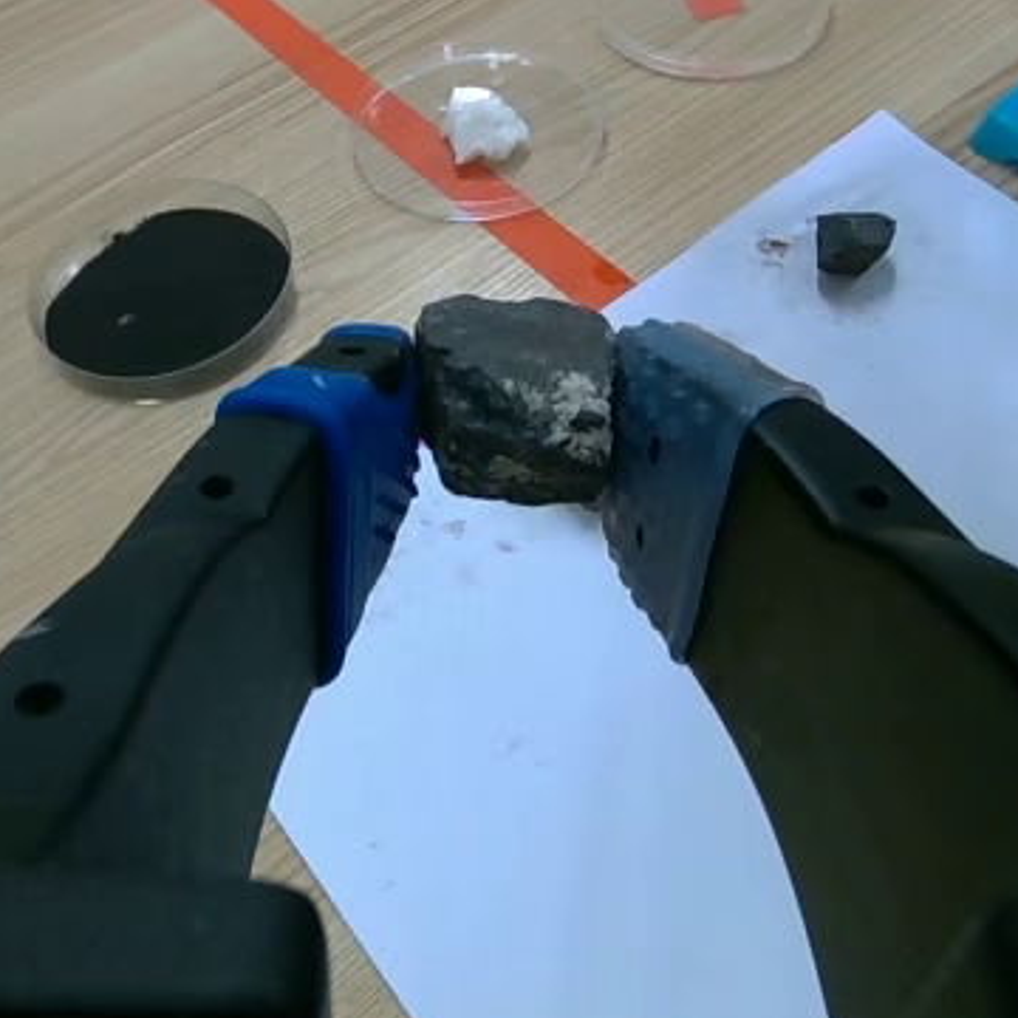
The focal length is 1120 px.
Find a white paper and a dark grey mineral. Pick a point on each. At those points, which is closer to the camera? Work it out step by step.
White paper: pixel (516, 796), depth ≈ 26.3 cm
Dark grey mineral: pixel (855, 238), depth ≈ 33.6 cm
Comparison: 26.3 < 33.6
Closer to the camera: white paper
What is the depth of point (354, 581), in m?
0.127
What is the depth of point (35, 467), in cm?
33.6
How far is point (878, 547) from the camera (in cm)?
9.2
